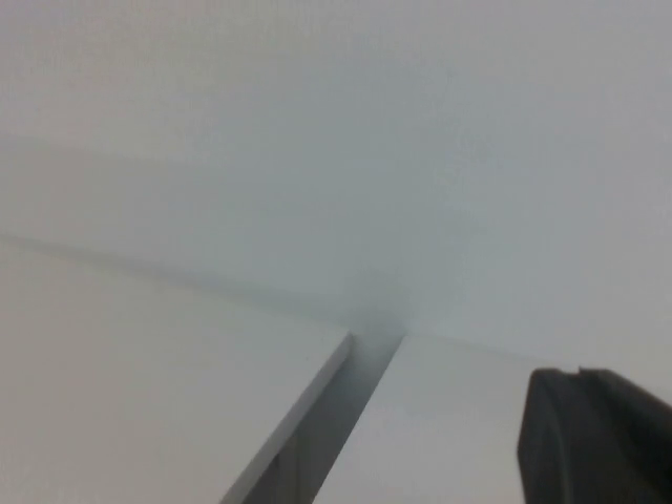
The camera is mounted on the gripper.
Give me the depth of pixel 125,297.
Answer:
about 795 mm
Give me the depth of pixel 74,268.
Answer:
about 868 mm
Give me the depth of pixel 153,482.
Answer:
about 514 mm
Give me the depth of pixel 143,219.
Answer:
about 819 mm
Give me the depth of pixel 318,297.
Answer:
about 773 mm
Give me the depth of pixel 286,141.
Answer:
about 700 mm
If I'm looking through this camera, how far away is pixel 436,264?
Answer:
about 700 mm
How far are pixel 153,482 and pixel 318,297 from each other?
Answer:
about 316 mm
